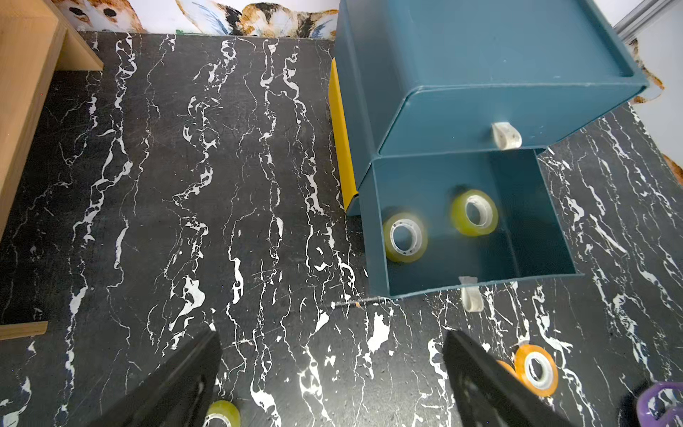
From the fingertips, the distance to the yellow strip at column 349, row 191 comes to 223 mm.
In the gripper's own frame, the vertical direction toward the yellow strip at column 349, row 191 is down.
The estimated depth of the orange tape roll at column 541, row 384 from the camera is 306 mm.
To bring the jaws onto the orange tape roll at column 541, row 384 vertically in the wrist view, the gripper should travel 239 mm down.
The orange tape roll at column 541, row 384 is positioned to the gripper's right.
